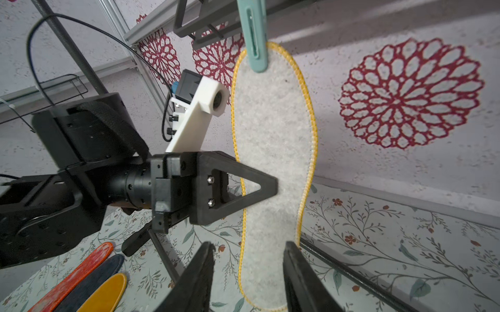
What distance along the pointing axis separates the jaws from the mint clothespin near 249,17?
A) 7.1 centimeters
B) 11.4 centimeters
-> A)
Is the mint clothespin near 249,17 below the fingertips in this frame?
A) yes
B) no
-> B)
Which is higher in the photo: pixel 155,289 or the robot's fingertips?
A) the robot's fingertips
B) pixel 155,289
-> A)
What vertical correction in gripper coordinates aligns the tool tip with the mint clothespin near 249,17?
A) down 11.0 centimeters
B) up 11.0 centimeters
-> B)
